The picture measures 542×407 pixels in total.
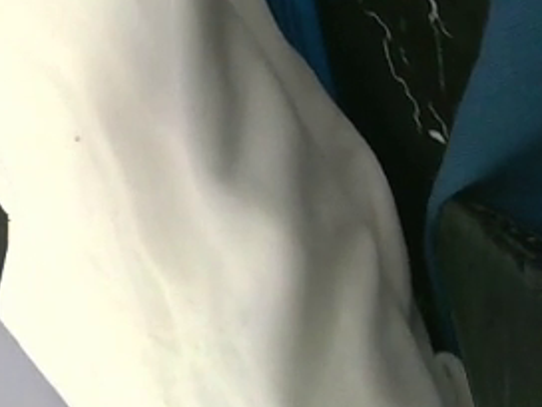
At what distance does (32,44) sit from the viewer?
17.9cm

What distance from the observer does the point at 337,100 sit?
0.17 meters

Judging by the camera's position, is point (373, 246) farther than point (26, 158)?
No

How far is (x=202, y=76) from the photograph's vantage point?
0.14 metres

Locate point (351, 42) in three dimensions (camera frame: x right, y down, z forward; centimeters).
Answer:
(1.7, -3.4, 16.1)

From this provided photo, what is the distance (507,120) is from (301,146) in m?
0.04

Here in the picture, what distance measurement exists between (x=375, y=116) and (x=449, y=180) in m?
0.03

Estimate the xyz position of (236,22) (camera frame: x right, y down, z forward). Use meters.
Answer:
(-0.007, -0.034, 0.145)

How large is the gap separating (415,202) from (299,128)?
3.3 cm

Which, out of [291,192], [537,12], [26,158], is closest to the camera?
[537,12]

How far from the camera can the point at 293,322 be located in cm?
15.2

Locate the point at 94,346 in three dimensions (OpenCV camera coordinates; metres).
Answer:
(-0.052, 0.041, 0.230)

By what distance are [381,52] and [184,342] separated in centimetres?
8.1

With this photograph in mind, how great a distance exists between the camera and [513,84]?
0.386 feet

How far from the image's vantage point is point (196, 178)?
155 millimetres

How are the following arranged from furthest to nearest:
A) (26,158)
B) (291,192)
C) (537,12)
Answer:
1. (26,158)
2. (291,192)
3. (537,12)

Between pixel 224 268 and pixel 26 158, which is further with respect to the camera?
pixel 26 158

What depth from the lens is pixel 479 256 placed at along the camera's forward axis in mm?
129

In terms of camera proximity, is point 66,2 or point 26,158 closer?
point 66,2

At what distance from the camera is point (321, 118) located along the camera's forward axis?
0.500ft

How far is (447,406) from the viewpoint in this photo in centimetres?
15.5

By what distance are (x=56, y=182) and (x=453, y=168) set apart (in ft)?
0.35

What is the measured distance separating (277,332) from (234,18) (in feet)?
0.20
